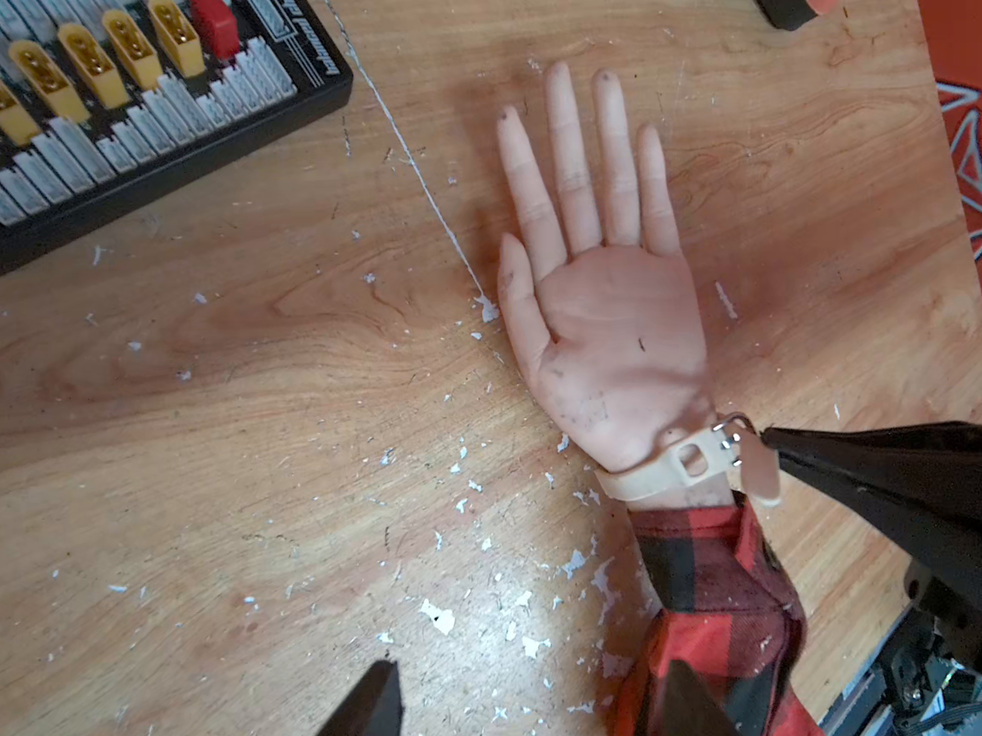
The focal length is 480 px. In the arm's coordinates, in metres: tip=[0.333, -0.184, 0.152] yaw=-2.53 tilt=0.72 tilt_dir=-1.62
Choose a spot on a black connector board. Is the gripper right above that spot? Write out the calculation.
Black connector board: pixel (27, 114)
Where the gripper would land: (387, 555)
Error right in the image ≈ -0.116 m
Error up in the image ≈ 0.140 m
Image right, in the arm's axes = (cos(yaw), sin(yaw)) = (cos(-2.53), sin(-2.53)) = (-0.819, -0.574)
Image up, in the arm's axes = (-sin(yaw), cos(yaw)) = (0.574, -0.819)
Move = error right × image right + error up × image up = -0.116 × (-0.819, -0.574) + 0.140 × (0.574, -0.819) = (0.175, -0.048) m
Goal = tip + move = (0.333, -0.184) + (0.175, -0.048) = (0.508, -0.232) m
Distance to move = √(0.175² + (-0.048)²) = 0.181 m
Lined up (within 0.02 m)? 0.181 ≥ 0.02, so no
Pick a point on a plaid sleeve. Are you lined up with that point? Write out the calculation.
Plaid sleeve: pixel (731, 619)
Where the gripper would land: (387, 555)
Error right in the image ≈ 0.138 m
Error up in the image ≈ -0.028 m
Image right, in the arm's axes = (cos(yaw), sin(yaw)) = (cos(-2.53), sin(-2.53)) = (-0.819, -0.574)
Image up, in the arm's axes = (-sin(yaw), cos(yaw)) = (0.574, -0.819)
Move = error right × image right + error up × image up = 0.138 × (-0.819, -0.574) + (-0.028) × (0.574, -0.819) = (-0.129, -0.056) m
Goal = tip + move = (0.333, -0.184) + (-0.129, -0.056) = (0.204, -0.240) m
Distance to move = √((-0.129)² + (-0.056)²) = 0.141 m
Lined up (within 0.02 m)? 0.141 ≥ 0.02, so no
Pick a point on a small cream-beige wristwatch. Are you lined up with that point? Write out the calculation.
Small cream-beige wristwatch: pixel (727, 447)
Where the gripper would land: (387, 555)
Error right in the image ≈ 0.135 m
Error up in the image ≈ 0.043 m
Image right, in the arm's axes = (cos(yaw), sin(yaw)) = (cos(-2.53), sin(-2.53)) = (-0.819, -0.574)
Image up, in the arm's axes = (-sin(yaw), cos(yaw)) = (0.574, -0.819)
Move = error right × image right + error up × image up = 0.135 × (-0.819, -0.574) + 0.043 × (0.574, -0.819) = (-0.086, -0.113) m
Goal = tip + move = (0.333, -0.184) + (-0.086, -0.113) = (0.247, -0.297) m
Distance to move = √((-0.086)² + (-0.113)²) = 0.142 m
Lined up (within 0.02 m)? 0.142 ≥ 0.02, so no
